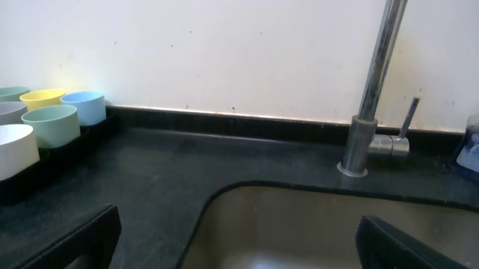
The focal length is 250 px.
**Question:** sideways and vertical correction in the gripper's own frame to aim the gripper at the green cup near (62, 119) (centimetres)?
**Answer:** 28.4 cm to the left and 8.1 cm down

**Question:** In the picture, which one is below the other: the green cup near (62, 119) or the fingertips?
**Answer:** The fingertips

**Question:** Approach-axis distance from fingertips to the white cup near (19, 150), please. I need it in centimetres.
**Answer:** 20.2 cm

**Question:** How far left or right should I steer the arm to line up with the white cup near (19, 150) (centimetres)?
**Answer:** 29.6 cm to the left

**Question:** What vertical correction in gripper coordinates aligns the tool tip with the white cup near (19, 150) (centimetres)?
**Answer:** 9.3 cm down

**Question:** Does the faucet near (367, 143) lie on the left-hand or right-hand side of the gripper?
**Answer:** Right

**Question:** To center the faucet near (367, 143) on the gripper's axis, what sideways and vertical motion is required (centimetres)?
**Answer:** 18.5 cm to the right and 10.3 cm down

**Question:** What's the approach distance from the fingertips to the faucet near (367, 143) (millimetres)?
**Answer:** 247 mm

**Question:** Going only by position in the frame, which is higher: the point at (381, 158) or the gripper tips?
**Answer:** The point at (381, 158)

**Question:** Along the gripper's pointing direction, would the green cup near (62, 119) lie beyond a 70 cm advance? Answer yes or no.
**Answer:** No

